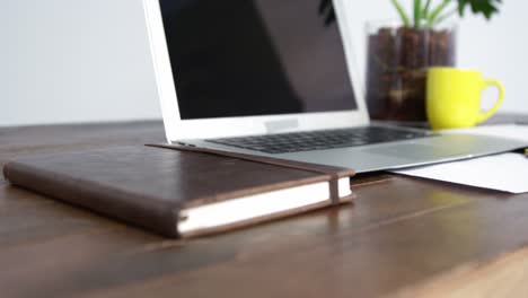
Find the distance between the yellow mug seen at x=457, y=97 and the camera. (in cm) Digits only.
111.1

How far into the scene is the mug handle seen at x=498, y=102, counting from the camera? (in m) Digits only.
1.154

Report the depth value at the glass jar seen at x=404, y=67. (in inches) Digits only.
45.4

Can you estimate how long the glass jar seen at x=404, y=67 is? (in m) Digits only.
0.147

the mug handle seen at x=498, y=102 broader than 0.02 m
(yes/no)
yes

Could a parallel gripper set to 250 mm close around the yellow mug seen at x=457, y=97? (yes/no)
yes

